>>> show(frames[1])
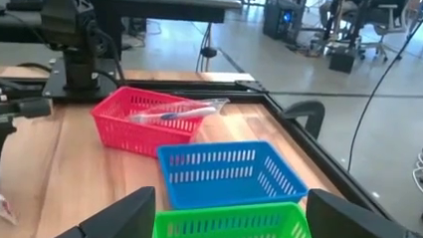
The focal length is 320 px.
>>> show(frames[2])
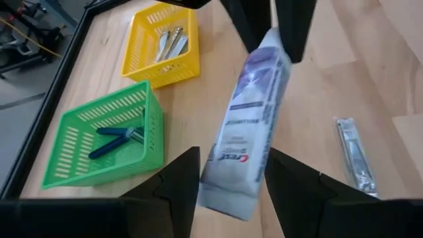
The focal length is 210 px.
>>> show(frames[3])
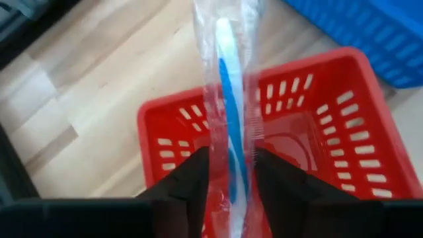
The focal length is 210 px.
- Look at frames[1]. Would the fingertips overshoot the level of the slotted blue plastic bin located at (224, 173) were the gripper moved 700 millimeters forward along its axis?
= yes
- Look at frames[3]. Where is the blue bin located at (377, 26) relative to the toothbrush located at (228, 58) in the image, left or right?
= right
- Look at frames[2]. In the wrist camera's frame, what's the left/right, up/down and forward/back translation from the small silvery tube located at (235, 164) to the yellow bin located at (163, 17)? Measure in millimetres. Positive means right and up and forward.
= -97, 203, 297
